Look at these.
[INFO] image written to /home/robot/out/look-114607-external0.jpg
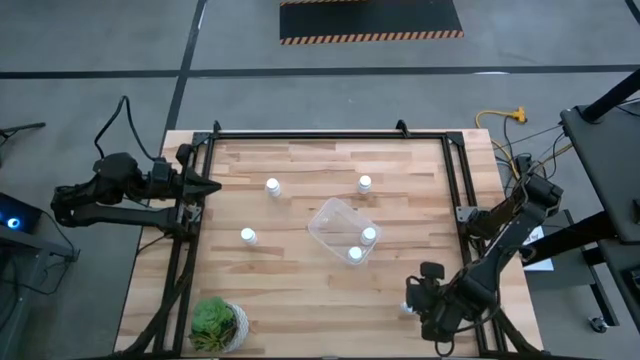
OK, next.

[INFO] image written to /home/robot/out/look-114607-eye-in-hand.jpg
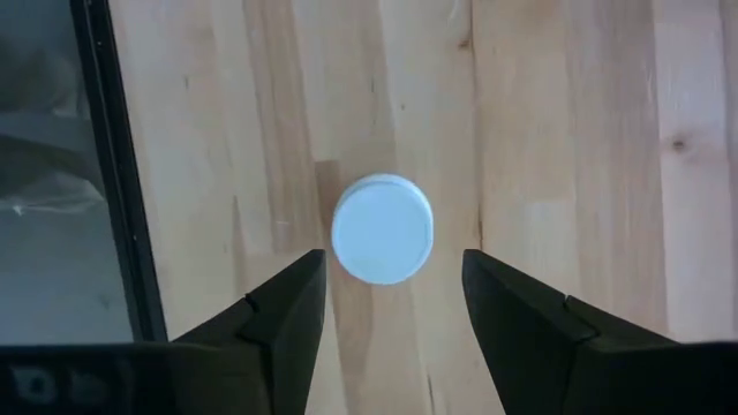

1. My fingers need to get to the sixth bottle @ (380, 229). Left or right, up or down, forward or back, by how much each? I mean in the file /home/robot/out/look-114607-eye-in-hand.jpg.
0.2 inches to the left / 0.1 inches up / 0.9 inches forward
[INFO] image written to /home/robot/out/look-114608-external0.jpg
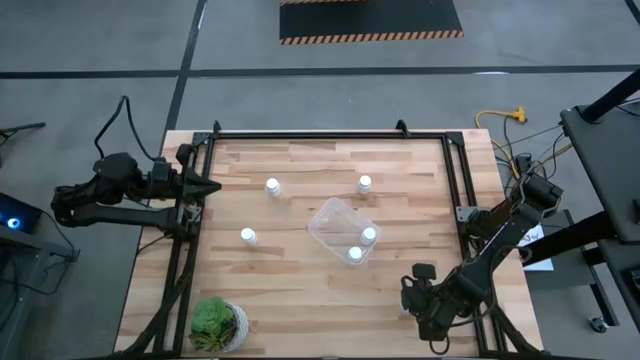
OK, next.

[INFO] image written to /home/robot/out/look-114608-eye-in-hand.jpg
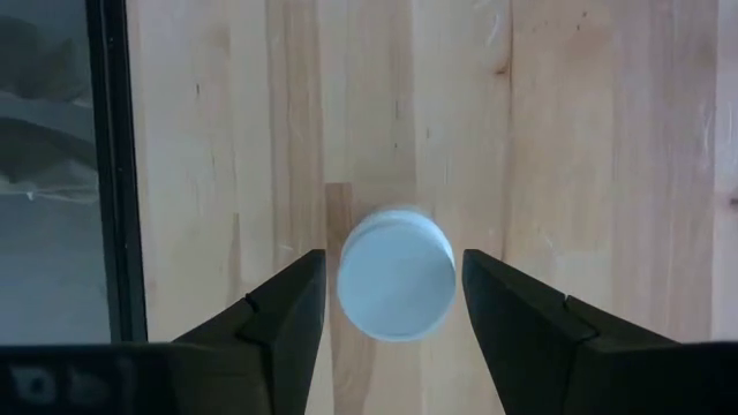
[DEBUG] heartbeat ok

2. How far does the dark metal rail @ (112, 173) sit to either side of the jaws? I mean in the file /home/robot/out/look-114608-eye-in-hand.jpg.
5.5 inches to the left
